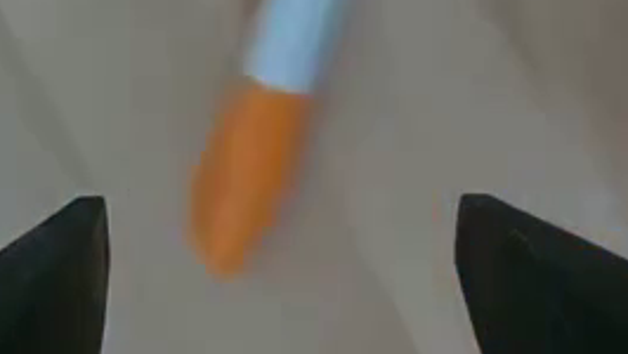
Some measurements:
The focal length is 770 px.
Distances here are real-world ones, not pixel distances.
| range the spot at pixel (591, 102) to the spot at pixel (376, 270) | 1.9 inches. |
| Euclidean distance the spot at pixel (36, 81) to the spot at pixel (142, 138) | 0.9 inches. |
| estimated 3D distance, the spot at pixel (435, 17) to the spot at pixel (407, 8) | 0.2 inches. |
